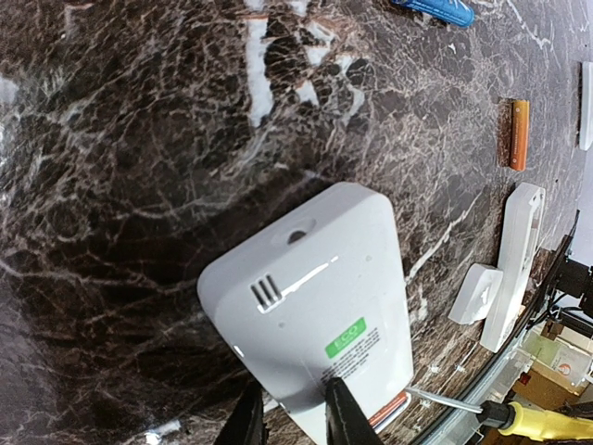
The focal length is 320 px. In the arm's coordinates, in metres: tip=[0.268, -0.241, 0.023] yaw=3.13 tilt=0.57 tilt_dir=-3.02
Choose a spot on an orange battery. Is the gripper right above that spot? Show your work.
Orange battery: at (520, 143)
Going straight down, the gripper lands at: (296, 392)
Offset right in the picture: about 0.161 m
Offset up in the picture: about 0.073 m
Picture right, in the arm's axes = (cos(yaw), sin(yaw)) = (cos(3.13), sin(3.13)) = (-1.000, 0.012)
Picture up, in the arm's axes = (-sin(yaw), cos(yaw)) = (-0.012, -1.000)
Move = offset right * picture right + offset up * picture up = 0.161 * (-1.000, 0.012) + 0.073 * (-0.012, -1.000) = (-0.162, -0.071) m
New position = tip + move = (0.268, -0.241) + (-0.162, -0.071) = (0.106, -0.312) m
Length of the move = sqrt((-0.162)^2 + (-0.071)^2) = 0.177 m
Lined up (within 0.02 m)? 0.177 >= 0.02, so no
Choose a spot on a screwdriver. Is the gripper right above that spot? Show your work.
Screwdriver: at (525, 417)
Going straight down, the gripper lands at: (296, 392)
Offset right in the picture: about 0.104 m
Offset up in the picture: about -0.055 m
Picture right, in the arm's axes = (cos(yaw), sin(yaw)) = (cos(3.13), sin(3.13)) = (-1.000, 0.012)
Picture up, in the arm's axes = (-sin(yaw), cos(yaw)) = (-0.012, -1.000)
Move = offset right * picture right + offset up * picture up = 0.104 * (-1.000, 0.012) + (-0.055) * (-0.012, -1.000) = (-0.103, 0.056) m
New position = tip + move = (0.268, -0.241) + (-0.103, 0.056) = (0.165, -0.185) m
Length of the move = sqrt((-0.103)^2 + 0.056^2) = 0.117 m
Lined up (within 0.02 m)? 0.117 >= 0.02, so no
